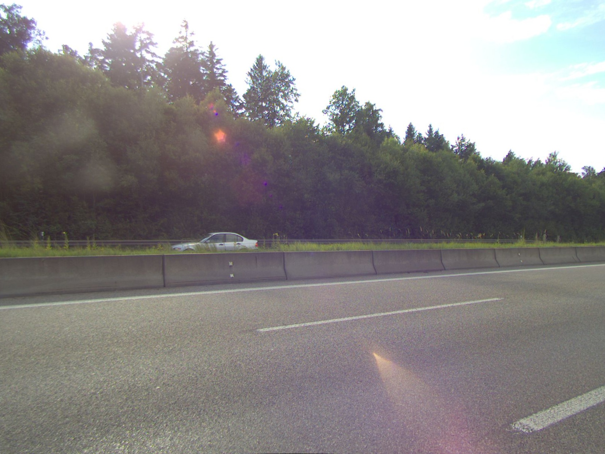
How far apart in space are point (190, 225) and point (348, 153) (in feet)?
63.6

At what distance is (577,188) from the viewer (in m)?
62.3

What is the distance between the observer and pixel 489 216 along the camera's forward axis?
5142 cm

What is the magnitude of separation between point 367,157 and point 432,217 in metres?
11.1

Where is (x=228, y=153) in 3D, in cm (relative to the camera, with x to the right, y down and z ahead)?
(-641, -614, 3223)

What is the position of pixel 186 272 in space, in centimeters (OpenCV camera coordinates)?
(-308, 117, 983)

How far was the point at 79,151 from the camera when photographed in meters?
27.0

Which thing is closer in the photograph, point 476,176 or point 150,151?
point 150,151

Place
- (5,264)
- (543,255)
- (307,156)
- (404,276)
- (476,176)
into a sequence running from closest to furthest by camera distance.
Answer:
(5,264) → (404,276) → (543,255) → (307,156) → (476,176)

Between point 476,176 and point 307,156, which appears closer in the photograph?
point 307,156

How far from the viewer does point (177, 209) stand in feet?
103

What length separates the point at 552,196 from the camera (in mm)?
59338

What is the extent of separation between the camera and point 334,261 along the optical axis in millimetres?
12279

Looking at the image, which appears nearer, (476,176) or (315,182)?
(315,182)

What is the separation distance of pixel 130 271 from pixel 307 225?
92.9ft

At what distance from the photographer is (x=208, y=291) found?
867 cm

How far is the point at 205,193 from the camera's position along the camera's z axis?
106ft

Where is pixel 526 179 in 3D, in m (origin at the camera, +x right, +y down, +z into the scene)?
(32.05, -6.46, 53.65)

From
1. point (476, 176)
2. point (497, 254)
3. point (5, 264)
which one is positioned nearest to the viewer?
point (5, 264)

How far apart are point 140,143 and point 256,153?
31.1ft

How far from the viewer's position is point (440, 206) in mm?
48595

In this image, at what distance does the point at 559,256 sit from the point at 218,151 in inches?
966

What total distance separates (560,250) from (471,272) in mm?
9778
